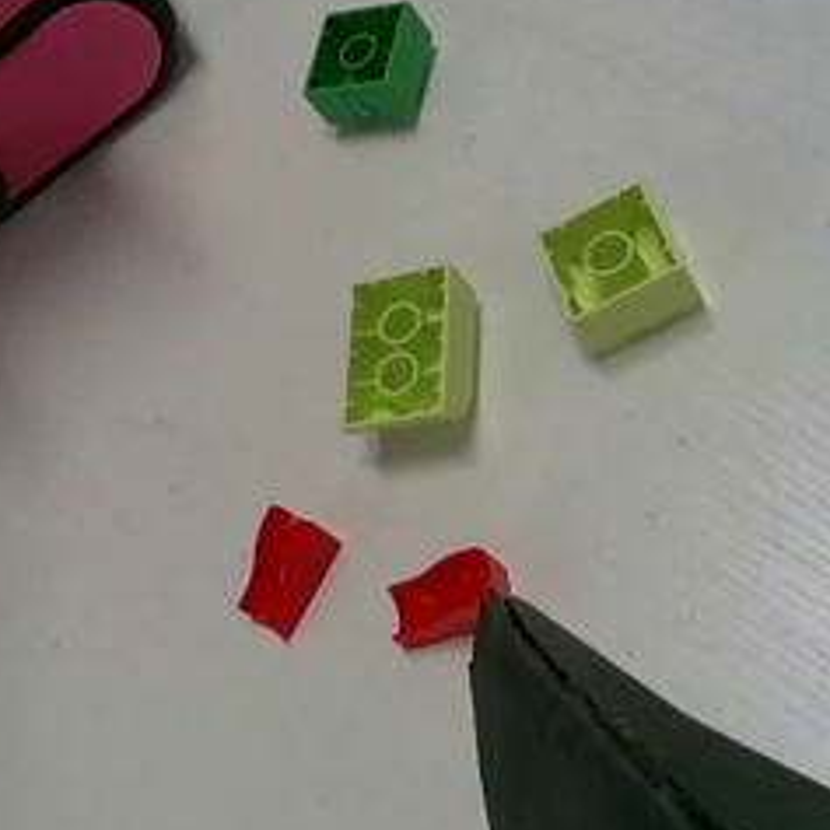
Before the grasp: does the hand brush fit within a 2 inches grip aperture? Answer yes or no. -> This photo doesn't show any hand brush.
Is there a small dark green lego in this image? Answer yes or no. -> Yes.
